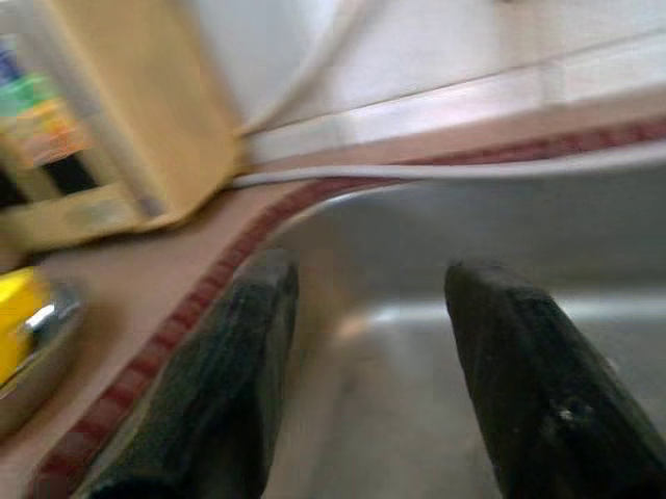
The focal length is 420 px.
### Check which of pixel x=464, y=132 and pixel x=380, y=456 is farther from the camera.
Pixel x=464, y=132

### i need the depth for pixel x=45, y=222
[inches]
Around 14.9in

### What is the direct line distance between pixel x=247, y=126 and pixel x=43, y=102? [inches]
Around 7.3in

